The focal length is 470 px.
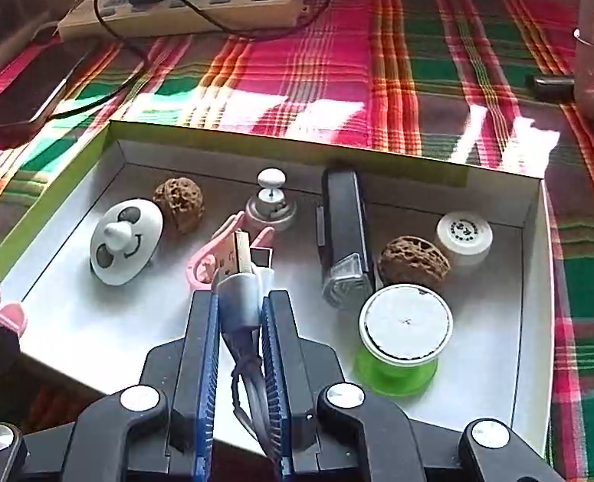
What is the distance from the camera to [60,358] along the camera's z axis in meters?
0.20

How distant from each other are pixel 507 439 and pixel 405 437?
1.9cm

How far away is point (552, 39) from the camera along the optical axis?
0.36m

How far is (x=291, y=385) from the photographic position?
0.09 metres

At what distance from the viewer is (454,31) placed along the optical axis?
0.37 metres

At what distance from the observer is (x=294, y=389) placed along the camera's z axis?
0.276 feet

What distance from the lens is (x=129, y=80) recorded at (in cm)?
35.9

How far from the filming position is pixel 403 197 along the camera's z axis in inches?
9.14

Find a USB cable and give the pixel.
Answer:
[238,287]

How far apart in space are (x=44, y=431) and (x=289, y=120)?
0.25 metres

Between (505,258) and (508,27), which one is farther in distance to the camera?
(508,27)

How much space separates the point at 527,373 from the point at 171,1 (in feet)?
1.41

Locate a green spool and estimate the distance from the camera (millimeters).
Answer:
(399, 340), 159 millimeters

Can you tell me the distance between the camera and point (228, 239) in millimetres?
214

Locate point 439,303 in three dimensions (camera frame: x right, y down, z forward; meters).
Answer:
(0.053, 0.024, 0.168)

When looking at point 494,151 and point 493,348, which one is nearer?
point 493,348

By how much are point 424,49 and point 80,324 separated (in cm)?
32.1

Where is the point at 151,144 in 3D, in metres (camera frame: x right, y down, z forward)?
(-0.084, -0.055, 0.260)

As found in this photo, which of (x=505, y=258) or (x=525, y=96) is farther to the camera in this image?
(x=525, y=96)
